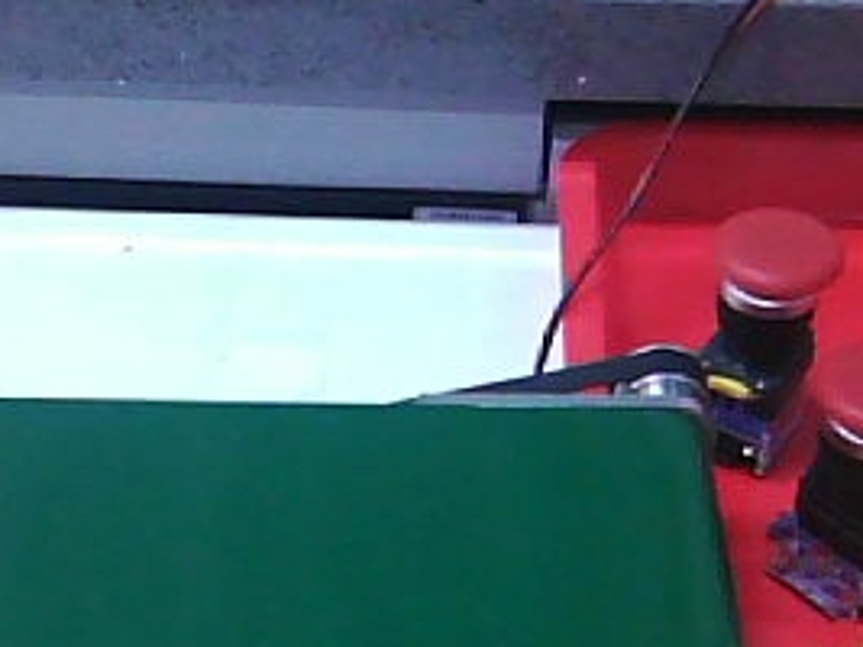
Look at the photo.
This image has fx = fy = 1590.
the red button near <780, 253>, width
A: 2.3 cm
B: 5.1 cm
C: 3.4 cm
C
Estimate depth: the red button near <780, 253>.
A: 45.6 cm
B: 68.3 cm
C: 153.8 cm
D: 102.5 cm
A
